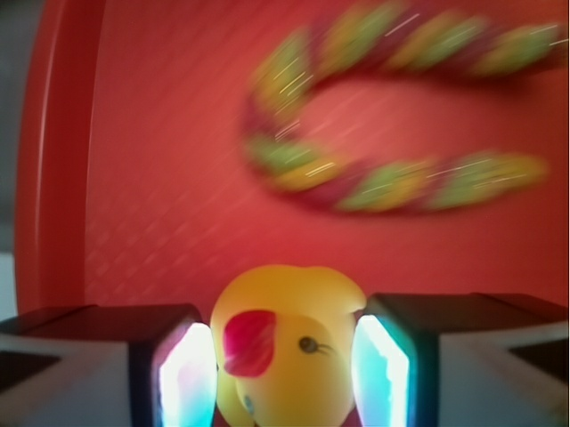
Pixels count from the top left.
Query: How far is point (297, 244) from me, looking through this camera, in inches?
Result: roughly 4.2 inches
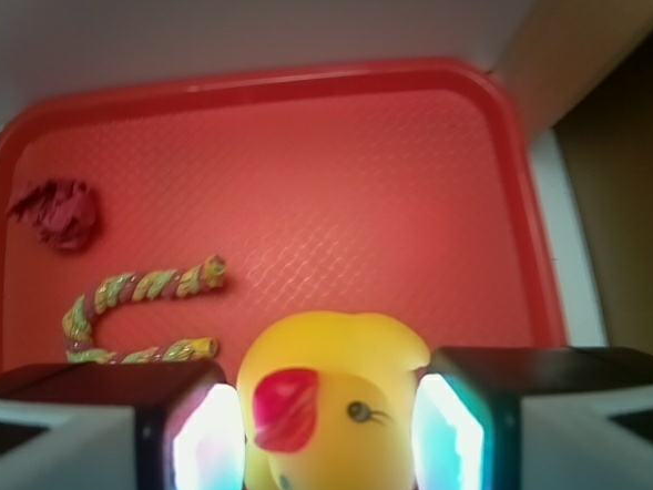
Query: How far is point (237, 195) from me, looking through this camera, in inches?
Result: roughly 10.6 inches
